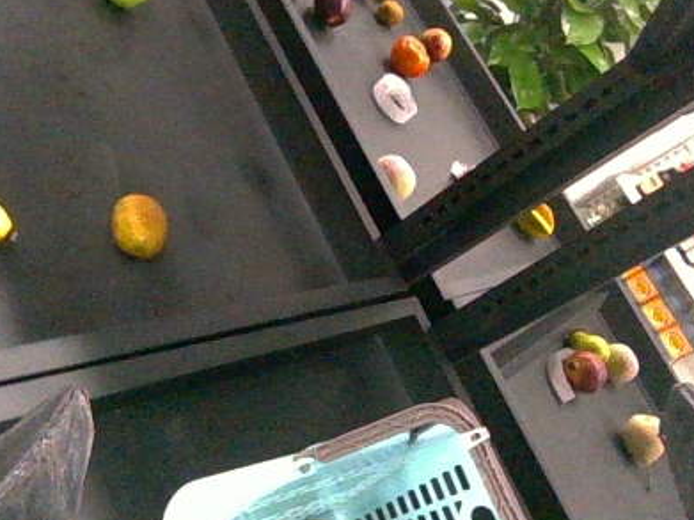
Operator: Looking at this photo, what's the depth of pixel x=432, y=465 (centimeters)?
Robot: Its depth is about 70.3 centimeters.
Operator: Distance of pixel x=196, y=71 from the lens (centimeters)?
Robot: Its depth is about 102.6 centimeters.
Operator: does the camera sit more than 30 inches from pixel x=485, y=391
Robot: Yes.
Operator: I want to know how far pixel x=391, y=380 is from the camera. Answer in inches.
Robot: Approximately 38.0 inches.
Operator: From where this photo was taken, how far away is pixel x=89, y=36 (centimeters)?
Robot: 90.2 centimeters or so.
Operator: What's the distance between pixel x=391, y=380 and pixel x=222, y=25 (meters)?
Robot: Around 0.621 meters, point to point.
